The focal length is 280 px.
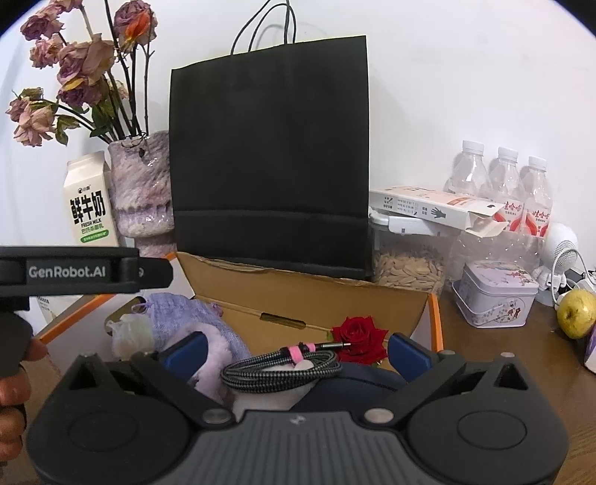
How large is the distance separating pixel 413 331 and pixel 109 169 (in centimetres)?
46.1

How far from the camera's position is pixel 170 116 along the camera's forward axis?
288 mm

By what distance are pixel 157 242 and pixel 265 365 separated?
284 millimetres

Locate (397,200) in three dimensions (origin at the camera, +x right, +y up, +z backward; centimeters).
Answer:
(11.1, 7.8, -29.3)

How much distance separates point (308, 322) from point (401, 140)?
0.922 ft

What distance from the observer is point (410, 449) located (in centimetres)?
4.4

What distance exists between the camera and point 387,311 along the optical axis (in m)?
0.271

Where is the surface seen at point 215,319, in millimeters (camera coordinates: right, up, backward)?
(-96, -58, -305)

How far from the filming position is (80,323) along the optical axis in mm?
216

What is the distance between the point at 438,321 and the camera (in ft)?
0.670

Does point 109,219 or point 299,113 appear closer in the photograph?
point 299,113

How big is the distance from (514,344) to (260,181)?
36.6 cm

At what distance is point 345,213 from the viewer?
0.288 metres

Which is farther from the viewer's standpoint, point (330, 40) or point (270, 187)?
point (270, 187)

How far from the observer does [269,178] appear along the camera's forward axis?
29.5 centimetres

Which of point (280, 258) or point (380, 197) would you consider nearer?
point (380, 197)

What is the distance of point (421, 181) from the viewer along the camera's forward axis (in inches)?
14.36
